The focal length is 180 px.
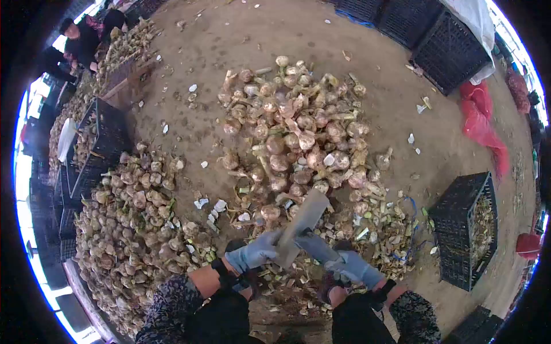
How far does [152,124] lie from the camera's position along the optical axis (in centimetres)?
62.7

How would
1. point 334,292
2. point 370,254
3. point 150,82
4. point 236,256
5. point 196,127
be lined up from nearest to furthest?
point 236,256, point 334,292, point 370,254, point 196,127, point 150,82

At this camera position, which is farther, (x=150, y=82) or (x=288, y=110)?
(x=150, y=82)

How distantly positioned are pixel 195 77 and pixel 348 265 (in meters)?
0.898

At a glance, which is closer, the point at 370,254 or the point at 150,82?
the point at 370,254

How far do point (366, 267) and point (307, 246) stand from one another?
0.522ft

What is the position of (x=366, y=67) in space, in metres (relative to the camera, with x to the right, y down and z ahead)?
(0.369, -0.457, 0.632)

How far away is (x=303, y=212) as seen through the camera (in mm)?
387

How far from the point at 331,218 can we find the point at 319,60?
0.631 metres

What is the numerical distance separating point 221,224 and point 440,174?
0.942 metres

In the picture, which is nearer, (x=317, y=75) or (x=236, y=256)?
(x=236, y=256)

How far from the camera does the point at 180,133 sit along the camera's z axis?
23.93 inches

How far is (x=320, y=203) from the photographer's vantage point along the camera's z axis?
1.340ft

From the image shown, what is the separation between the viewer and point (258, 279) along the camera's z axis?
527 mm

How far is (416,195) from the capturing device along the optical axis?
0.564 m

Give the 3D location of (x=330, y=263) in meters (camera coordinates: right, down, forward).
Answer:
(0.113, 0.229, 0.376)

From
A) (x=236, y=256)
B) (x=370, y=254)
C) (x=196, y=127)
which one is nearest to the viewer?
(x=236, y=256)

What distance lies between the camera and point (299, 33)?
0.657 meters

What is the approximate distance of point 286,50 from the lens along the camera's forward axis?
2.151 feet

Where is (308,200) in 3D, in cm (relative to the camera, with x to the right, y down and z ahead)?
(5.8, 7.1, 40.4)

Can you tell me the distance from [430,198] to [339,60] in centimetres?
70.7

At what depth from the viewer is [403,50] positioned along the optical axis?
66.1 cm

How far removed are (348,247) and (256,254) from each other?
340 mm
